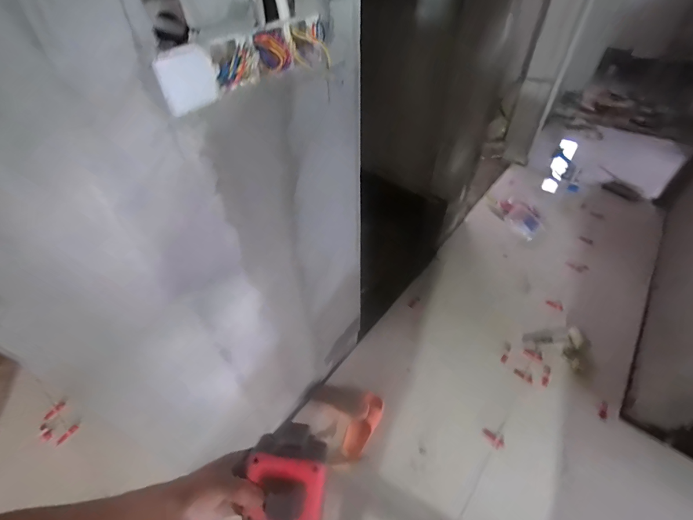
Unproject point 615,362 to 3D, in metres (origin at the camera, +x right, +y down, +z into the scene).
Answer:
(1.170, 0.447, 1.444)

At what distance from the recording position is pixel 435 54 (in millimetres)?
1426

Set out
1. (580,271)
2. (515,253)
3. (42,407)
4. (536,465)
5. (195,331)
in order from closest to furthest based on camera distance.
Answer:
(195,331)
(536,465)
(42,407)
(580,271)
(515,253)

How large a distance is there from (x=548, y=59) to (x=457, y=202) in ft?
4.16

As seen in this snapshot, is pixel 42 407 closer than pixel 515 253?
Yes

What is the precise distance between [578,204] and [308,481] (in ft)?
8.12

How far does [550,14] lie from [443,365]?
2226mm

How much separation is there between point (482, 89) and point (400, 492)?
1752 millimetres

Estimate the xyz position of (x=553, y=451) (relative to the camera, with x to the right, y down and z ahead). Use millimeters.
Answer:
(770, 715, 1233)

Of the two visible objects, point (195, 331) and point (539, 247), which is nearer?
point (195, 331)

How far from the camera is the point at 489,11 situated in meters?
1.35

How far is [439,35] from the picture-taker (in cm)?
139.5

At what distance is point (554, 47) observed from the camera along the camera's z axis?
213.2 cm

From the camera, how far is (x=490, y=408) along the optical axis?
137.2 cm

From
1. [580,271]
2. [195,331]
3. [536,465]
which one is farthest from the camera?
[580,271]

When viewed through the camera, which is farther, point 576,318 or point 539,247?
point 539,247

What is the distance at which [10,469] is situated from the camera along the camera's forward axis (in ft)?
4.10

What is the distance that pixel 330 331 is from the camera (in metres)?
1.33

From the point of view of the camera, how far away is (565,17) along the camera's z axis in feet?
6.65

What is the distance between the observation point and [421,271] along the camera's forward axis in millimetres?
1910

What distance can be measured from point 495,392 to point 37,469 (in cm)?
184.6

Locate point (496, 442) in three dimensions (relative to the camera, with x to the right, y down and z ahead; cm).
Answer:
(58.6, 71.7, 130.0)

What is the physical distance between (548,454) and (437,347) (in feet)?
1.77
